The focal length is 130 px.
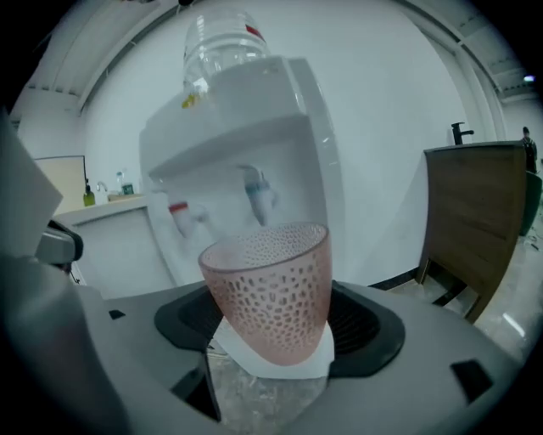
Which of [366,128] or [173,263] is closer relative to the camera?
[366,128]

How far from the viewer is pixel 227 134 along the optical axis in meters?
0.13

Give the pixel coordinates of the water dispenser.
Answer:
(280, 137)

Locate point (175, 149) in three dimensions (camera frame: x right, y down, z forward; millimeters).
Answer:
(-131, -89, 137)

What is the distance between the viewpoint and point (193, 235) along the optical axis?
205 mm

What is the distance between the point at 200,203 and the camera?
188 millimetres

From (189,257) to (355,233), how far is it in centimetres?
29.2

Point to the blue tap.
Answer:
(259, 191)

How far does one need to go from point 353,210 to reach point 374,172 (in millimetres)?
61

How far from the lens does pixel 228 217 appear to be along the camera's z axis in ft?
0.61

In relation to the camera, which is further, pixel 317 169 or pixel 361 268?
pixel 361 268

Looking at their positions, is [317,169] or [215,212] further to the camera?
[215,212]

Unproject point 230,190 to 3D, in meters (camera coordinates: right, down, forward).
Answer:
(-0.060, -0.036, 0.176)

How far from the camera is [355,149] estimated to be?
13.9 cm

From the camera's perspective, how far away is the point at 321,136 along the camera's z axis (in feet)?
0.43

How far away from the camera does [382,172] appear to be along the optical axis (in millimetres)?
141

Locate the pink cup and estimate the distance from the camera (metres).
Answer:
(271, 290), 0.048 metres

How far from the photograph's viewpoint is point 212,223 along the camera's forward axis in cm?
19.2

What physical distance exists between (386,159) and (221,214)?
25.2cm

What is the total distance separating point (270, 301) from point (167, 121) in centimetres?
24.3
